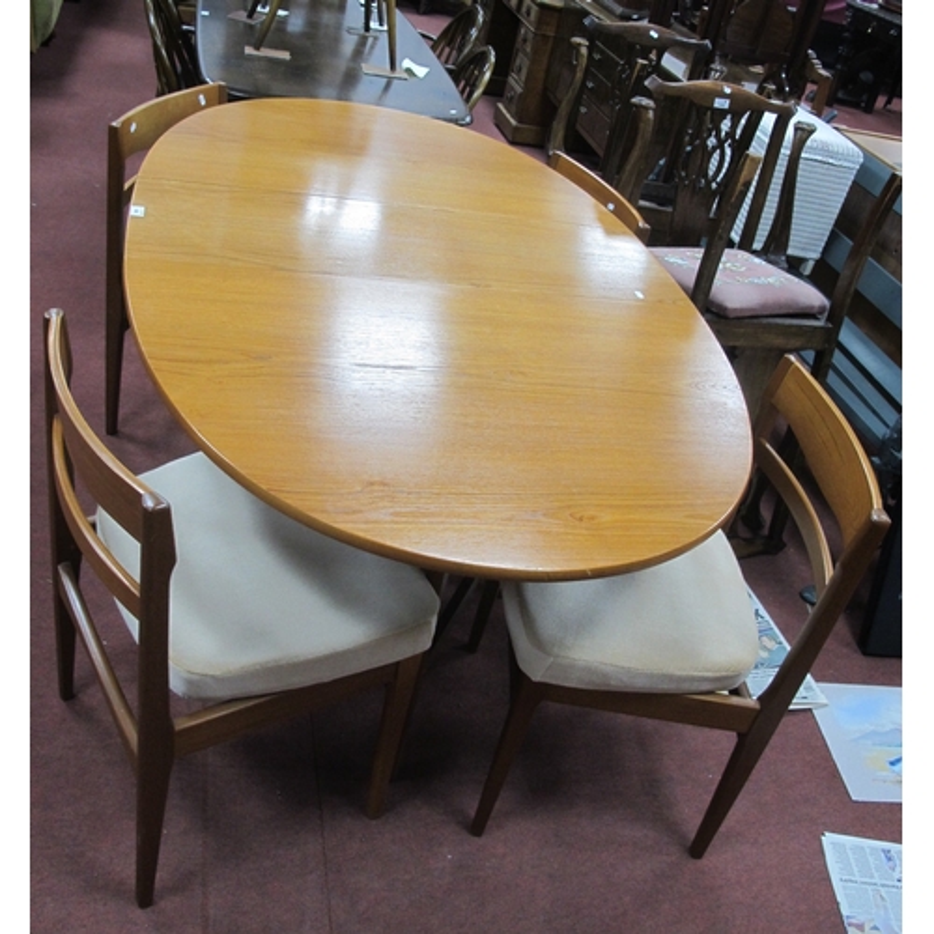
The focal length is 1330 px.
Identify the one closer to the camera: the teak dining chair at [213, 608] or the spot at pixel [40, 783].
the teak dining chair at [213, 608]
Quick one: depth of the wooden chair frame at [152, 613]?
1.55 m
Depth reading at the chair seat cushion at [269, 593]?
1.74 m
What's the camera depth reading for the chair backrest at [86, 546]?
1.63 m
How far apart are the teak dining chair at [213, 608] and the chair backrest at [86, 546] in real space, point to point?
0.18 m
Compare the depth of the spot at pixel [837, 748] and the spot at pixel [383, 542]; which is closer to the camera?
the spot at pixel [383, 542]
